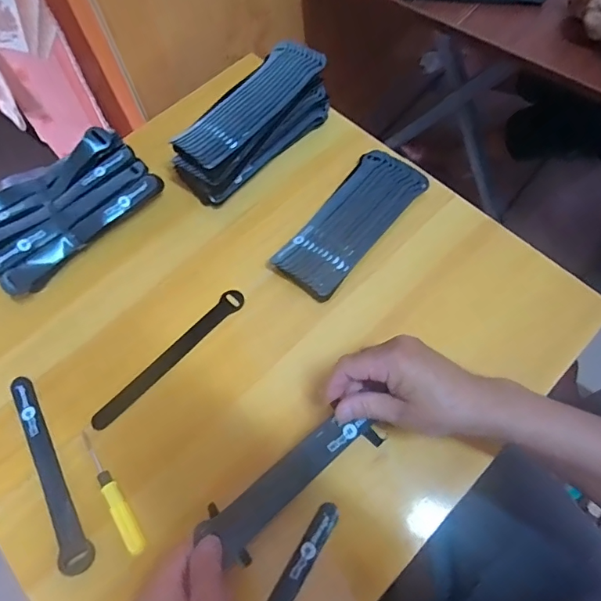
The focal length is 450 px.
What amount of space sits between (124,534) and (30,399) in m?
0.172

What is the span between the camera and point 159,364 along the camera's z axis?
0.489m

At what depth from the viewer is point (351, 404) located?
0.396m

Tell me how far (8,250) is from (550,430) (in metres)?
0.545

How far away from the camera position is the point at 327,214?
0.532 m

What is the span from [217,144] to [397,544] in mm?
682

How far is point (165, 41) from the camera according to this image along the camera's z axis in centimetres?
62.5

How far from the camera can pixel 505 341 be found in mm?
551

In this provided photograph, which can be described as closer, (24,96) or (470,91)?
(24,96)

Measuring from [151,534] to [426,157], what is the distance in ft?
3.296

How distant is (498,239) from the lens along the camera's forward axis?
526mm

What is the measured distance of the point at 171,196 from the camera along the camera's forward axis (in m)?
0.568

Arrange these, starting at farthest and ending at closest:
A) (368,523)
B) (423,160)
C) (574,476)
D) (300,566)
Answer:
(423,160) → (368,523) → (300,566) → (574,476)

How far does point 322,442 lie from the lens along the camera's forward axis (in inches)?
16.34

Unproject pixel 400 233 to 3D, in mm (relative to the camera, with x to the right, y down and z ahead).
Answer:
(115, -77, 526)

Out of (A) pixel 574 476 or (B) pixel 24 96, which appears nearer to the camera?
(A) pixel 574 476

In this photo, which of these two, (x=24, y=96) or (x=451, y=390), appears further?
(x=24, y=96)

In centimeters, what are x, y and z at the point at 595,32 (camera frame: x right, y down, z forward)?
(37.2, -33.8, 57.3)

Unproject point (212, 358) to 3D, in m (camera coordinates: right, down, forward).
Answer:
(-0.095, 0.063, 0.489)

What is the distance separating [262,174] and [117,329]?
258 mm

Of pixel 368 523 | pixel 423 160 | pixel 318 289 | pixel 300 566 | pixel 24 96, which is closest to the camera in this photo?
pixel 300 566

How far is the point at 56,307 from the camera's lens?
51.2 centimetres

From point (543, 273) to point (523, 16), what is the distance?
411mm
